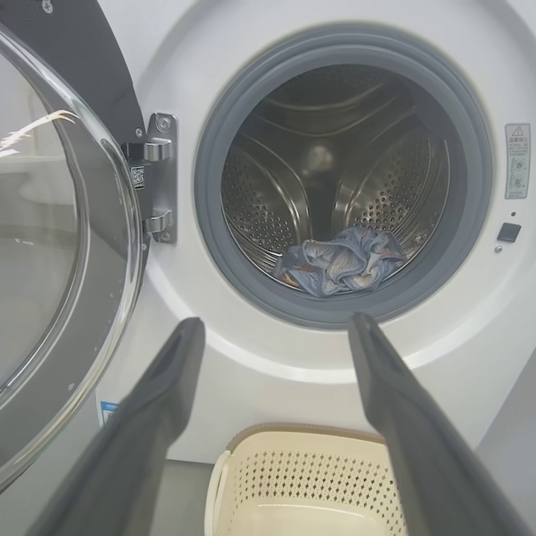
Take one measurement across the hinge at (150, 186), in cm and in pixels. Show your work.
Physical span ≈ 12.3 cm
Edges: (150, 234), (151, 114)
Span in the image = √((151 − 150)² + (234 − 114)²) = 120 px
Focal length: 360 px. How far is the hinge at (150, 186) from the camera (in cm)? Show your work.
Depth = focal length × physical span ÷ span in the image = 360 × 12.3 ÷ 120 = 36.9 cm
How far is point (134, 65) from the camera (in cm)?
33.1
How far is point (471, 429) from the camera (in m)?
0.551
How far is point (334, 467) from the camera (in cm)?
55.7
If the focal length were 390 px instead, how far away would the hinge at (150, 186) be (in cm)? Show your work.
Depth = focal length × physical span ÷ span in the image = 390 × 12.3 ÷ 120 = 40.0 cm
